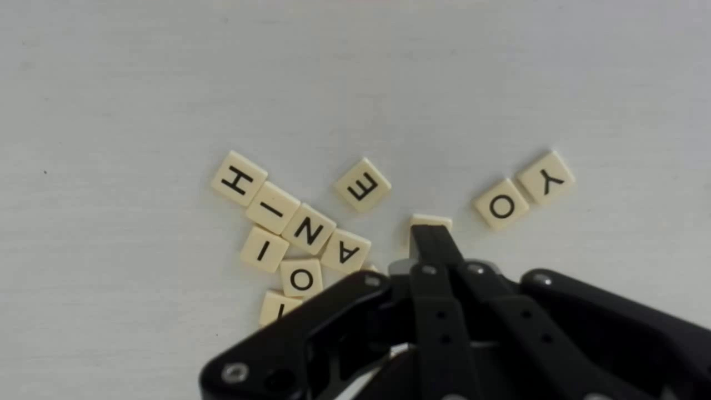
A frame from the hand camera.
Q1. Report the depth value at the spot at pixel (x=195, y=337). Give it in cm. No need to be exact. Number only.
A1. 20

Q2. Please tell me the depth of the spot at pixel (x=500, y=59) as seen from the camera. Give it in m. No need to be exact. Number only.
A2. 0.16

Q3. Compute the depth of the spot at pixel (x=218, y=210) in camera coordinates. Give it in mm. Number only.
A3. 181

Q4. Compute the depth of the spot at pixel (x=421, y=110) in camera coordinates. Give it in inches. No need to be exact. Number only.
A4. 7

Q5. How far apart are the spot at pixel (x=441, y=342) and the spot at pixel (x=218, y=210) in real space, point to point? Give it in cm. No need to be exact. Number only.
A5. 13

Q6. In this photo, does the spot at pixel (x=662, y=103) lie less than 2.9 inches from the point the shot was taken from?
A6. No

